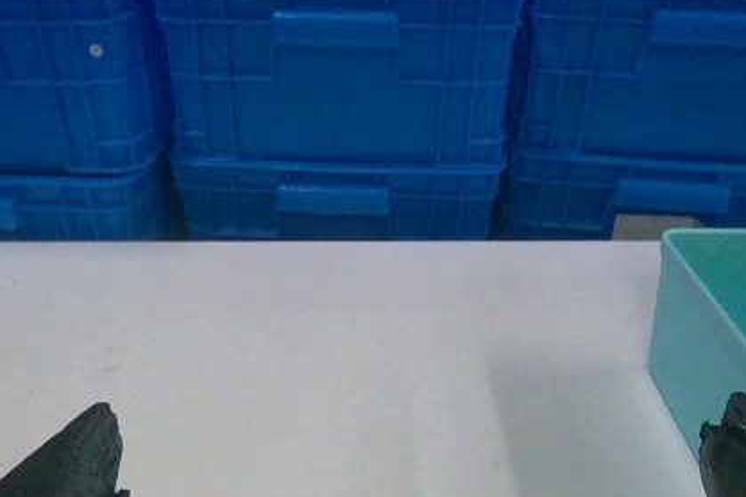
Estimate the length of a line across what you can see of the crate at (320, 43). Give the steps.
Actual size ≈ 29.1 cm
Edges: (167, 43), (512, 43)
Apparent size = 512 − 167 = 345 px
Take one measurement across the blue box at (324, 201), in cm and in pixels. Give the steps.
Actual size ≈ 29.4 cm
Edges: (182, 197), (491, 207)
Apparent size = √((491 − 182)² + (207 − 197)²) = 309 px
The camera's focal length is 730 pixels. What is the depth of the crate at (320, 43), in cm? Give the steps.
Depth = focal length × actual size ÷ apparent size = 730 × 29.1 ÷ 345 = 61.6 cm
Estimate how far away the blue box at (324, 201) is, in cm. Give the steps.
Depth = focal length × actual size ÷ apparent size = 730 × 29.4 ÷ 309 = 69.5 cm
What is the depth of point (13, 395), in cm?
47.3
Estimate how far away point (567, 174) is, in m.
0.70
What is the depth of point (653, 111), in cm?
66.4
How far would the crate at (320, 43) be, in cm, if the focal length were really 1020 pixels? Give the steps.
Depth = focal length × actual size ÷ apparent size = 1020 × 29.1 ÷ 345 = 86.0 cm
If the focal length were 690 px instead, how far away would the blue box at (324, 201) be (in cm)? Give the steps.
Depth = focal length × actual size ÷ apparent size = 690 × 29.4 ÷ 309 = 65.7 cm
